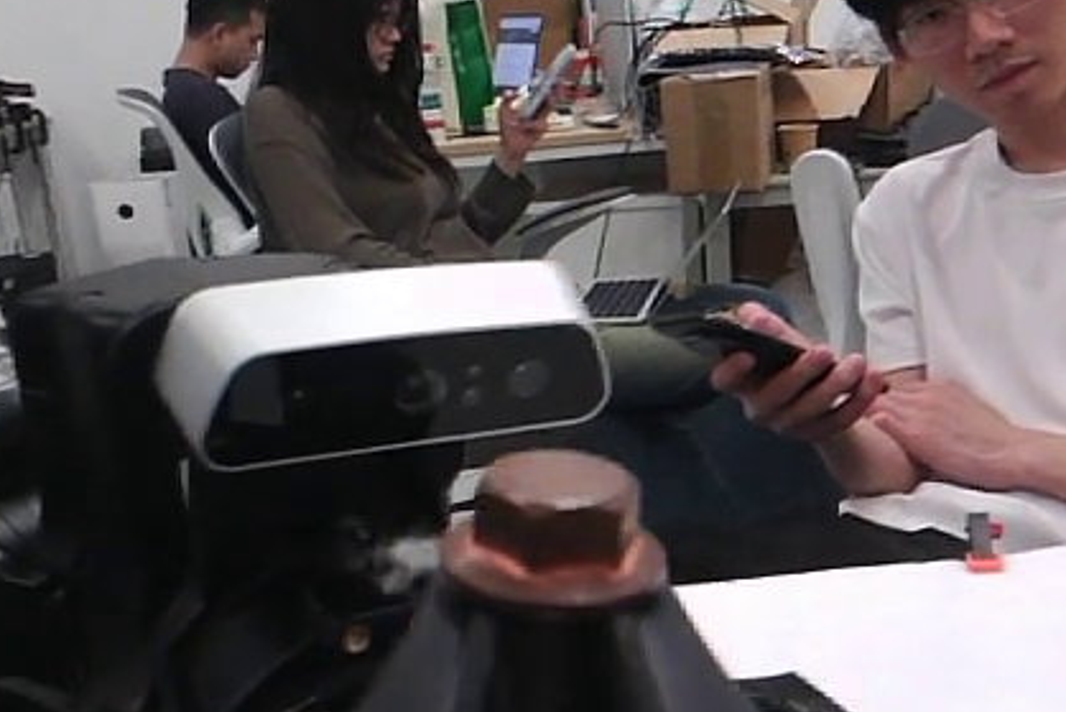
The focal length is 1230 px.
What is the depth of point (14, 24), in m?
3.393
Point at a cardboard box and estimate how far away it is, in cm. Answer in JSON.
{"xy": [715, 111], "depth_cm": 199.1}
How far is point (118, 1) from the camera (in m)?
3.393
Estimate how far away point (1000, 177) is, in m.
0.980
